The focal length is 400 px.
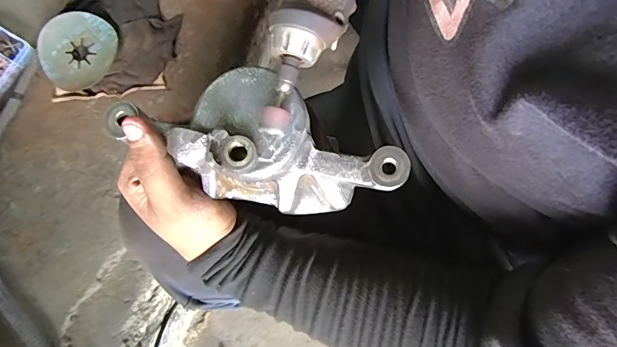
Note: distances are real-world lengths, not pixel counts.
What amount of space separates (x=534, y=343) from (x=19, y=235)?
59.4 centimetres

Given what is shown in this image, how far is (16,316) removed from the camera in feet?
1.598

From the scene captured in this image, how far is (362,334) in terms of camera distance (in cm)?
24.2

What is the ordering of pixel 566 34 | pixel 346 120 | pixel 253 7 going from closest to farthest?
pixel 566 34 < pixel 346 120 < pixel 253 7

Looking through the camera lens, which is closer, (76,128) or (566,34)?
(566,34)

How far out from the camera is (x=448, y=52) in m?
0.161

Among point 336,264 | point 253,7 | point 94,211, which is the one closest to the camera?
point 336,264

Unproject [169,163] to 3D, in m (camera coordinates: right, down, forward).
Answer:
(-0.082, -0.006, 0.234)

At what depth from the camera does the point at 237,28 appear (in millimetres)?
578

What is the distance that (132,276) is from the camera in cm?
51.9

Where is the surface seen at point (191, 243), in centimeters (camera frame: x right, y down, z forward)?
(-7.4, 4.4, 25.2)

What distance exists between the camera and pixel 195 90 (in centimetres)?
55.5

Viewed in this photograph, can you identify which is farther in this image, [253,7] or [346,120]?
[253,7]

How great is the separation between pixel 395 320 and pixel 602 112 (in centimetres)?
16.7

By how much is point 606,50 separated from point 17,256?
2.082 ft

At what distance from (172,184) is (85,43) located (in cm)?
44.2

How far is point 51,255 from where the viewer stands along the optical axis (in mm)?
520

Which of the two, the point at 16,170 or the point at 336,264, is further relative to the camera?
the point at 16,170

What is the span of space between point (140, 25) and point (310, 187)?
1.501 feet

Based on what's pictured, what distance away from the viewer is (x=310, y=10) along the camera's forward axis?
0.195 m

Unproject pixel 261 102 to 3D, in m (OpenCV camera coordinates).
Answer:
(-0.026, -0.039, 0.218)

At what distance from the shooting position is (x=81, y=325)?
509 millimetres

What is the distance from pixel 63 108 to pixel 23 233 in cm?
17.5
